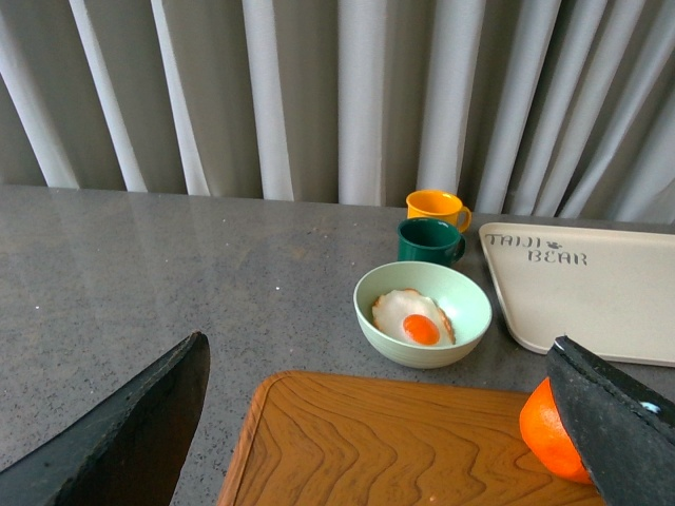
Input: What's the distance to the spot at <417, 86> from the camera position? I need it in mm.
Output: 607 millimeters.
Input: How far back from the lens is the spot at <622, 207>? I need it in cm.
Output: 68.1 centimeters.
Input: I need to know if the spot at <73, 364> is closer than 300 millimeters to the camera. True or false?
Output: False.
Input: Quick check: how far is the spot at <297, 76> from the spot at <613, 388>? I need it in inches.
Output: 23.9 inches.
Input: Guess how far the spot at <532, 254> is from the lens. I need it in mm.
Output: 580 millimeters.
